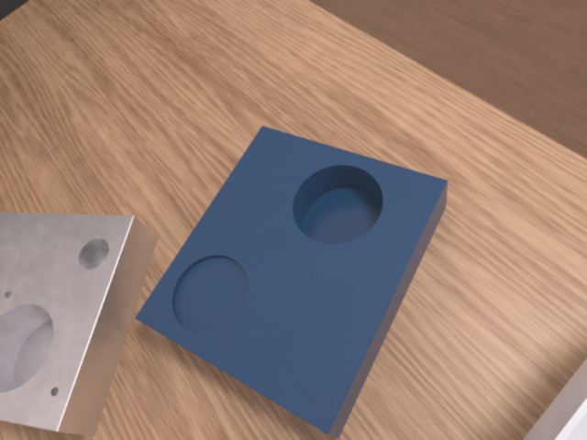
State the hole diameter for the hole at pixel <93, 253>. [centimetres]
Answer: 2.1
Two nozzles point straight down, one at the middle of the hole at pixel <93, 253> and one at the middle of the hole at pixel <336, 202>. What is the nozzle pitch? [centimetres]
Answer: 15.7
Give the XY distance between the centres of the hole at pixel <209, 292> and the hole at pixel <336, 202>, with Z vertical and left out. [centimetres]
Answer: 8.9
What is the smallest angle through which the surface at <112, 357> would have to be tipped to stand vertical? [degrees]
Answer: 0
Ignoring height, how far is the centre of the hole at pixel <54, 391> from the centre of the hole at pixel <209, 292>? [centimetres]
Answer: 10.0
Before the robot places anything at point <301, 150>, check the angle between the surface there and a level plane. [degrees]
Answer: 0
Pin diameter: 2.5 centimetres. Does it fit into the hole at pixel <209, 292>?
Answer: yes
